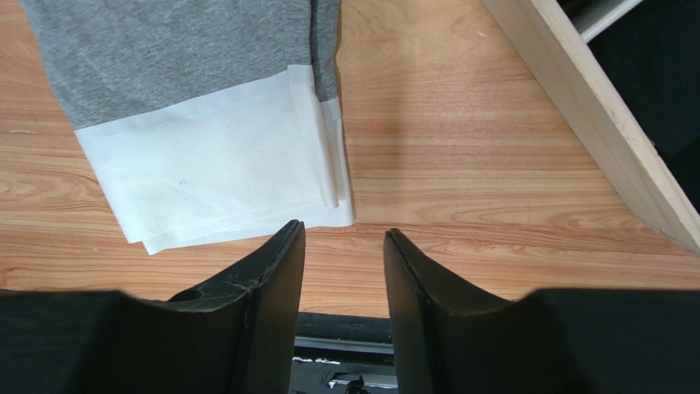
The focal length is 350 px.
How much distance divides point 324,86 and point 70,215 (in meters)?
0.192

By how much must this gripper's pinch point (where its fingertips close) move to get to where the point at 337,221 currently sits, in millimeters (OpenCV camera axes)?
(-4, -2, 63)

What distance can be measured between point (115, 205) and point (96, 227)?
2.8 cm

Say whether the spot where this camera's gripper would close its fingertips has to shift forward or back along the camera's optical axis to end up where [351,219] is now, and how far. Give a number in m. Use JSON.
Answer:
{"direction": "forward", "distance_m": 0.062}

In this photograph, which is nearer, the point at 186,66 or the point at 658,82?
the point at 658,82

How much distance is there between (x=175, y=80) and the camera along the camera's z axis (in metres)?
0.194

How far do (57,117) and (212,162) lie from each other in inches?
3.88

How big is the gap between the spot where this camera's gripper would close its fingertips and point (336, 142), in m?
0.067

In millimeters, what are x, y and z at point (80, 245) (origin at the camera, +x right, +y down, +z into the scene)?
(-182, 35, 240)

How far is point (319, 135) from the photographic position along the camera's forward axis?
196 millimetres

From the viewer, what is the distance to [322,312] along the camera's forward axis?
23.7 cm

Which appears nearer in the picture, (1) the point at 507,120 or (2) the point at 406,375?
(2) the point at 406,375

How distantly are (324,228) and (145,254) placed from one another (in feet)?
0.413

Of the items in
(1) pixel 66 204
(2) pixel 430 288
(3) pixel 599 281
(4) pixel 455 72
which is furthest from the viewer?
(1) pixel 66 204

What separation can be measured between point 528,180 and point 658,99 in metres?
0.072

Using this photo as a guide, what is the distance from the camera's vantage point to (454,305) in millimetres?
69

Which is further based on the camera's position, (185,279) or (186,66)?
(185,279)

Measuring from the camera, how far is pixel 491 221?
203 mm

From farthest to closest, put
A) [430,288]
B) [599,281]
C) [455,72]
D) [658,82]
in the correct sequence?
1. [599,281]
2. [455,72]
3. [658,82]
4. [430,288]

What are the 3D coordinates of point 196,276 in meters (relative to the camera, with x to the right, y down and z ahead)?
(-0.101, 0.055, 0.238)

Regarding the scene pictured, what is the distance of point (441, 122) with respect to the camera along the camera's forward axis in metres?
0.187

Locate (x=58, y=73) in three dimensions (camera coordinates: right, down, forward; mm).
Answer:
(-163, -70, 198)

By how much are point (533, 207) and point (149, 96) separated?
0.742 ft

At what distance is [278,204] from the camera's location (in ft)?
0.702

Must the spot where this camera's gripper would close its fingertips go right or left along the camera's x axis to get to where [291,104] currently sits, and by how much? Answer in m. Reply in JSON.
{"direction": "left", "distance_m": 0.029}

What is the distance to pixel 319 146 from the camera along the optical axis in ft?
0.649

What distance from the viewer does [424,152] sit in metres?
0.194
